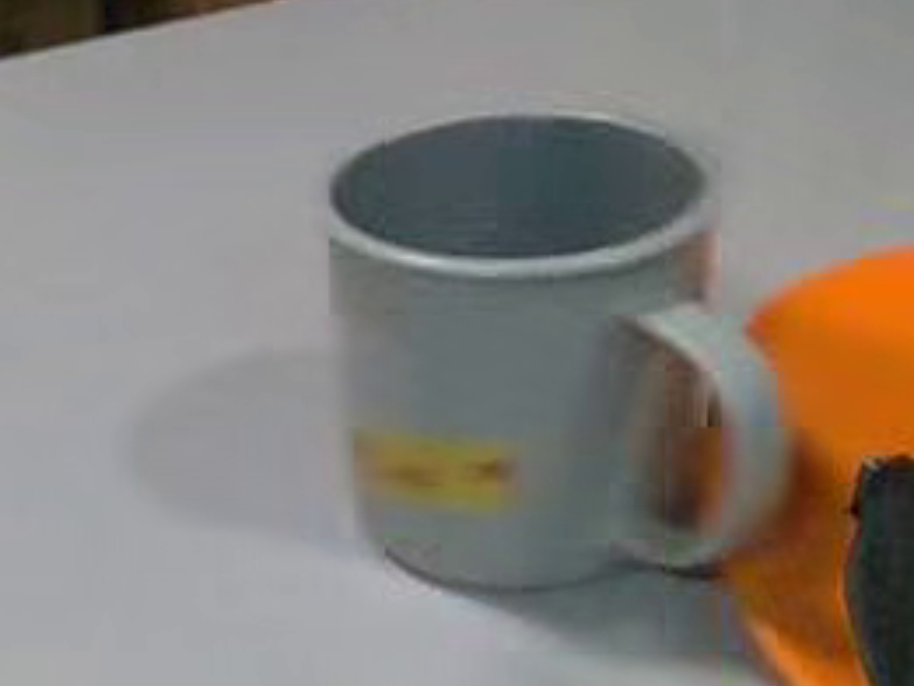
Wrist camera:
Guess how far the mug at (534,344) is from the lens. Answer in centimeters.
Looks like 27.3 cm.
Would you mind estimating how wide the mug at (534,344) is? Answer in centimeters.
That'd be about 7.9 cm.
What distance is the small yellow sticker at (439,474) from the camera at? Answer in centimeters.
I'd estimate 29.8 cm.
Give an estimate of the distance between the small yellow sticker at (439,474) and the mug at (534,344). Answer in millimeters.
About 39 mm, straight-line.
